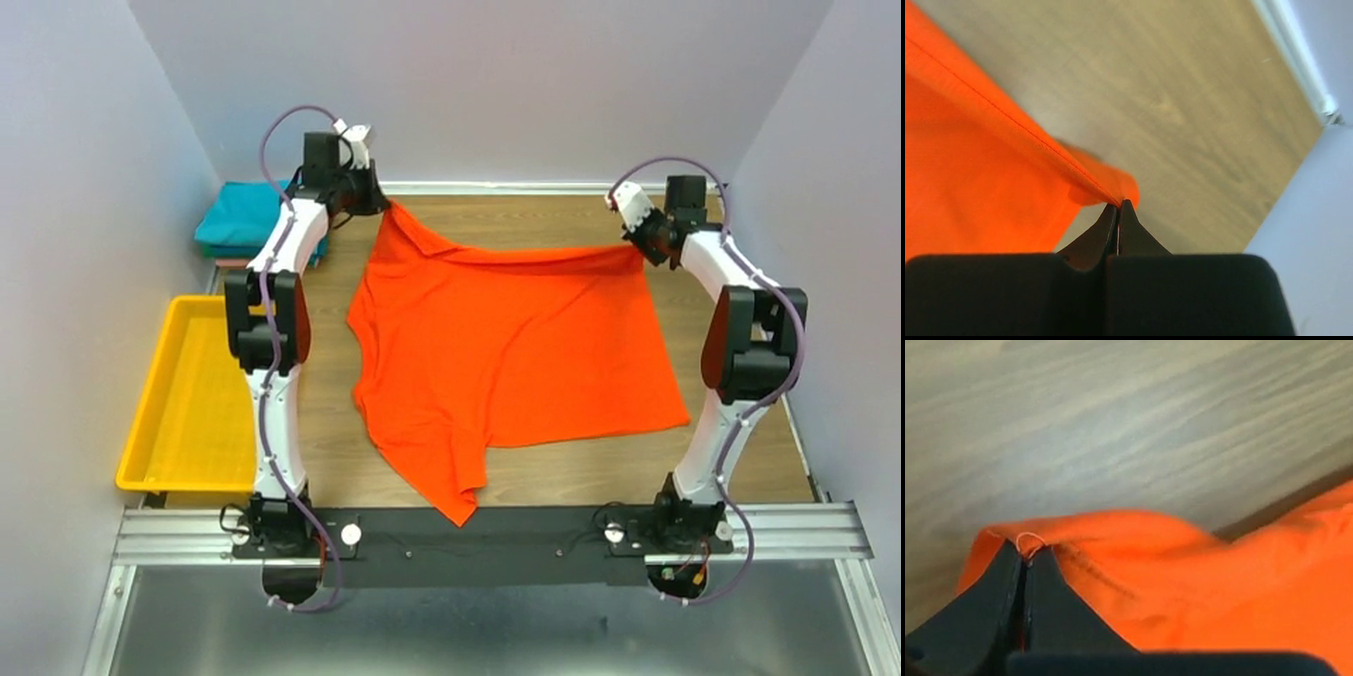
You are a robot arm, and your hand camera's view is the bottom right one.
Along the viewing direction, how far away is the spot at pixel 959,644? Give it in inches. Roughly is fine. roughly 3 in
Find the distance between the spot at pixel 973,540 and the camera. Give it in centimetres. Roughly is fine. roughly 25 cm
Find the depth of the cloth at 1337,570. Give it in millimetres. roughly 338 mm
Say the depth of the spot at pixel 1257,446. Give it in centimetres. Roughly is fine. roughly 33 cm
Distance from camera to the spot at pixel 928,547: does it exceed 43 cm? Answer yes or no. no
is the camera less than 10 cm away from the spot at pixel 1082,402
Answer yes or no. no
